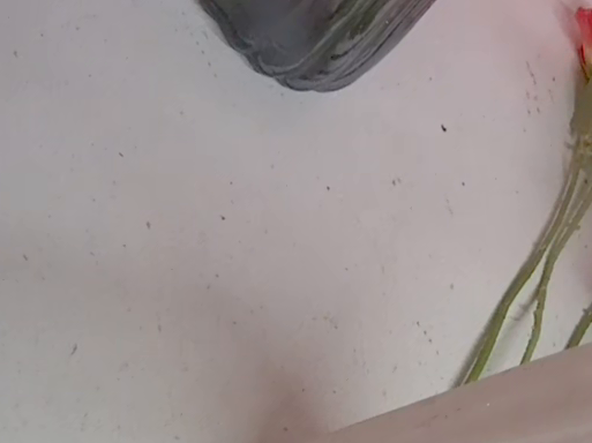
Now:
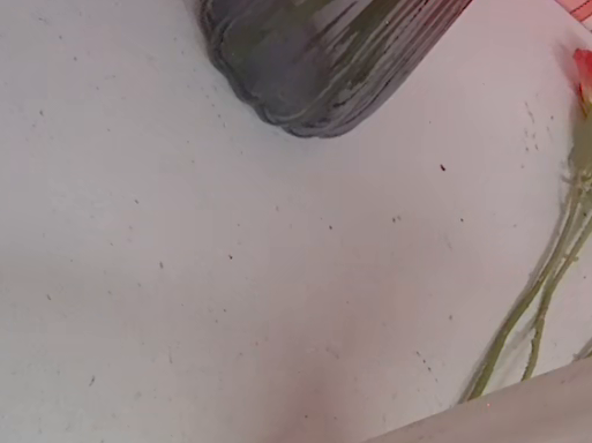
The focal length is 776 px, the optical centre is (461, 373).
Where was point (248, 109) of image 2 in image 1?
[240, 57]
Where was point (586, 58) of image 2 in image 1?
[589, 18]
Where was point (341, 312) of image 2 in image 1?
[339, 279]
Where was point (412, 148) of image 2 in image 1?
[412, 106]
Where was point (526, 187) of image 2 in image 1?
[528, 151]
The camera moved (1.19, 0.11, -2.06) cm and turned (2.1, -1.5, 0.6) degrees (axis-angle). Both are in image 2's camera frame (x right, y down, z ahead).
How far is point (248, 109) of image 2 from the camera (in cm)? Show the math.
Same point in image 1: (240, 57)
Lens distortion: small, but non-square pixels can throw off triangulation
Depth by eye ≈ 38.6 cm
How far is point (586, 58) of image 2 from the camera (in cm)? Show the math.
Same point in image 1: (589, 18)
Lens distortion: small, but non-square pixels can throw off triangulation
Depth by eye ≈ 68.4 cm
